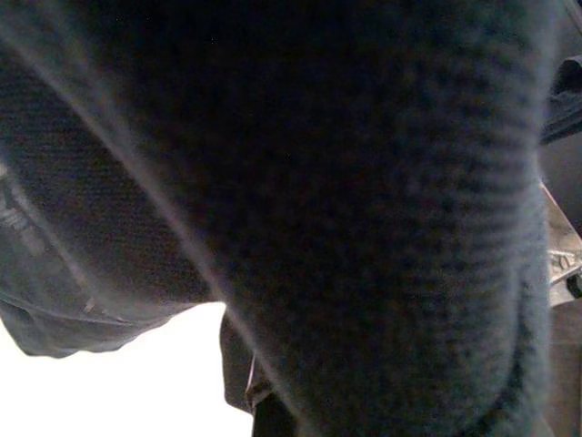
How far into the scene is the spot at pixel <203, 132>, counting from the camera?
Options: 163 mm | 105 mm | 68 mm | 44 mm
68 mm
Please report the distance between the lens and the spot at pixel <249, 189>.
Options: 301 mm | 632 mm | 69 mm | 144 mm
69 mm
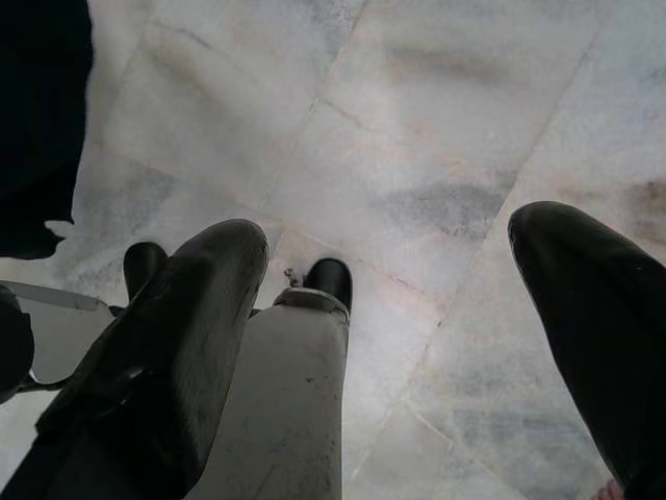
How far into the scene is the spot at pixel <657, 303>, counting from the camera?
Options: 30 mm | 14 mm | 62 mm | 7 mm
62 mm
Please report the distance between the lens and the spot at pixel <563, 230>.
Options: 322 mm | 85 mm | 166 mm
85 mm
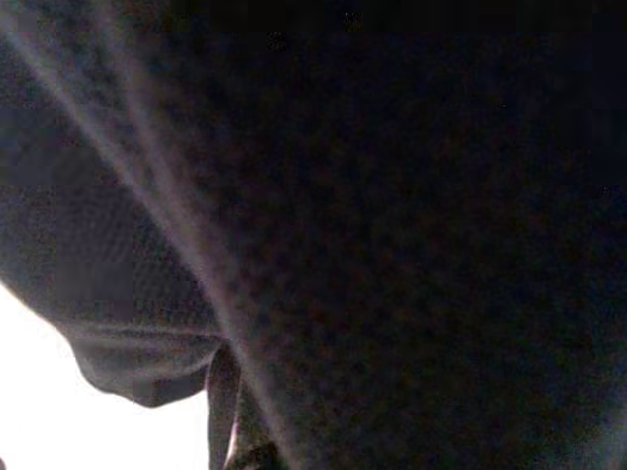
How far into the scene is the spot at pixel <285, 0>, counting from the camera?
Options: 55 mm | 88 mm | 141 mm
55 mm
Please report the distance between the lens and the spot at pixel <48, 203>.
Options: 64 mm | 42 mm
64 mm
